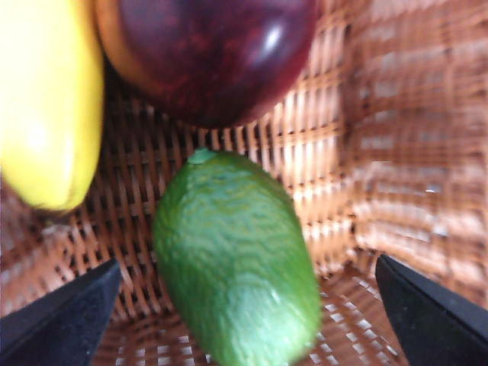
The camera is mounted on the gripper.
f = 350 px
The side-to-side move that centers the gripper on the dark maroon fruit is 1.1 cm to the left.
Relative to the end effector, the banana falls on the left.
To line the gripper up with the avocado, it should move 0.5 cm to the left and 1.3 cm up.
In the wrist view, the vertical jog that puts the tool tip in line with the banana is 5.8 cm up.
